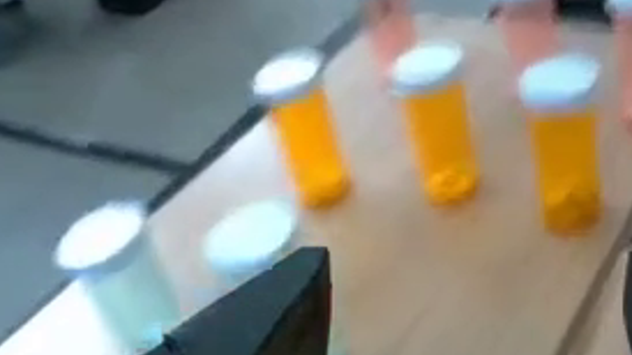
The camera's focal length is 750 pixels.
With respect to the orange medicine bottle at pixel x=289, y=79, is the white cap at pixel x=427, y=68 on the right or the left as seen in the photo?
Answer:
Right
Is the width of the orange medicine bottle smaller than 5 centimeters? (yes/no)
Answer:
Yes
